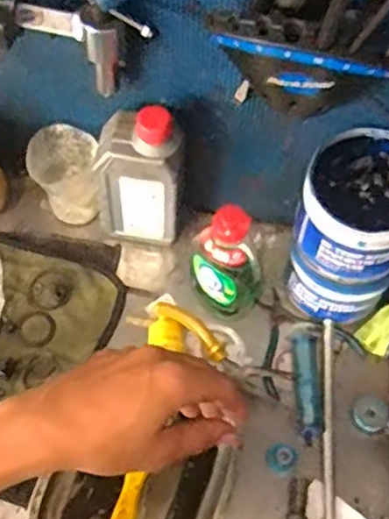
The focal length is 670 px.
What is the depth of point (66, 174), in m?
0.669
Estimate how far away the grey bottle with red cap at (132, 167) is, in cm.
65.3
